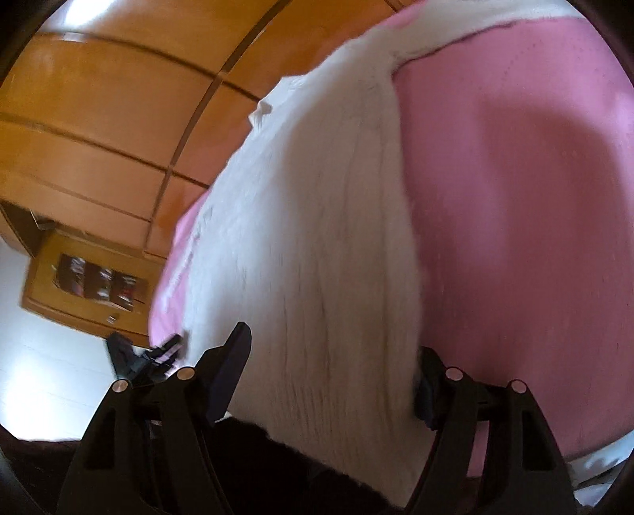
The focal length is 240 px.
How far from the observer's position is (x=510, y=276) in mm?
102

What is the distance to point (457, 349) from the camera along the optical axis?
0.12 metres

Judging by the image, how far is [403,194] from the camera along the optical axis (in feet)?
0.52

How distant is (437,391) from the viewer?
76 millimetres

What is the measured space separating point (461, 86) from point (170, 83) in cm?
54.4

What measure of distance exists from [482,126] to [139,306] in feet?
8.33

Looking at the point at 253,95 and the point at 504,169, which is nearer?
the point at 504,169

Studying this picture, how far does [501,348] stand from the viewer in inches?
3.78

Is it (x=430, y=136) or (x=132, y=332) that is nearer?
(x=430, y=136)

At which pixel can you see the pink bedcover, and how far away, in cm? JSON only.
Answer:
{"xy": [515, 198], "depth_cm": 10.5}

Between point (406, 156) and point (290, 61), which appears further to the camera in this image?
point (290, 61)

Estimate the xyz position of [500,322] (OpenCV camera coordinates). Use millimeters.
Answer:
(96, 30, 100)

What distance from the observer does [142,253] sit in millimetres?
1027

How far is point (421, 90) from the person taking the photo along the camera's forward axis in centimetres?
16.6

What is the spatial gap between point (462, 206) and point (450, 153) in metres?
0.04

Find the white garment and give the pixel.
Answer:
[317, 222]

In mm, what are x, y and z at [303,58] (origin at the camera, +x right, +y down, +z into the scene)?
(-29, -401, 348)

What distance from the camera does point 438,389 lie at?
7.7cm

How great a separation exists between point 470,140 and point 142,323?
8.117 ft
